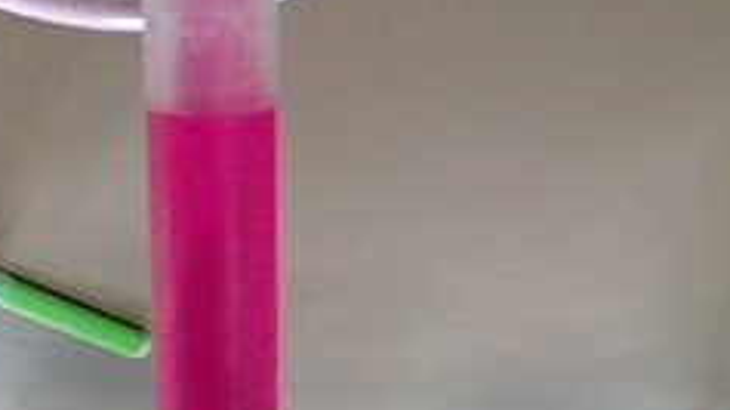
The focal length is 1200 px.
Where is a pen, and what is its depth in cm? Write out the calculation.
Pixel: (217, 315)
Opposite edges: (153, 302), (280, 301)
Size in the image = √((280 - 153)² + (302 - 301)²) = 127 px
Physical size ≈ 1.4 cm
Depth = focal length · physical size / size in the image = 1200 · 1.4 / 127 = 13.2 cm
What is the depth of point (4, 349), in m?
0.683
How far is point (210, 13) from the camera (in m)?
0.125
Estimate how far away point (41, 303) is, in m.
0.597
